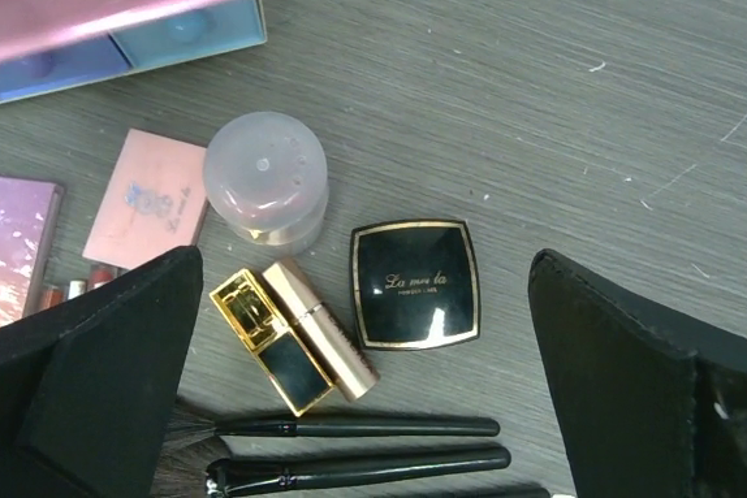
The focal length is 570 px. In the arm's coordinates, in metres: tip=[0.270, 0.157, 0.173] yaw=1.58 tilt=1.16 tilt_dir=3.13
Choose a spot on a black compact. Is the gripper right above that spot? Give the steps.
Black compact: at (414, 269)
Where the gripper would land: (347, 306)
Gap right in the picture ≈ 0.034 m
Gap up in the picture ≈ 0.019 m
Picture right, in the arm's axes = (cos(yaw), sin(yaw)) = (cos(1.58), sin(1.58)) = (-0.009, 1.000)
Picture up, in the arm's axes = (-sin(yaw), cos(yaw)) = (-1.000, -0.009)
Move = gap right × picture right + gap up × picture up = 0.034 × (-0.009, 1.000) + 0.019 × (-1.000, -0.009) = (-0.019, 0.034) m
Target = tip + move = (0.270, 0.157) + (-0.019, 0.034) = (0.251, 0.191) m
Length of the move = √((-0.019)² + 0.034²) = 0.039 m
Lined up (within 0.02 m)? 0.039 ≥ 0.02, so no
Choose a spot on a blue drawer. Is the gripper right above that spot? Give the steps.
Blue drawer: at (211, 30)
Where the gripper would land: (347, 306)
Gap right in the picture ≈ -0.067 m
Gap up in the picture ≈ 0.124 m
Picture right, in the arm's axes = (cos(yaw), sin(yaw)) = (cos(1.58), sin(1.58)) = (-0.009, 1.000)
Picture up, in the arm's axes = (-sin(yaw), cos(yaw)) = (-1.000, -0.009)
Move = gap right × picture right + gap up × picture up = -0.067 × (-0.009, 1.000) + 0.124 × (-1.000, -0.009) = (-0.123, -0.068) m
Target = tip + move = (0.270, 0.157) + (-0.123, -0.068) = (0.147, 0.089) m
Length of the move = √((-0.123)² + (-0.068)²) = 0.141 m
Lined up (within 0.02 m)? 0.141 ≥ 0.02, so no
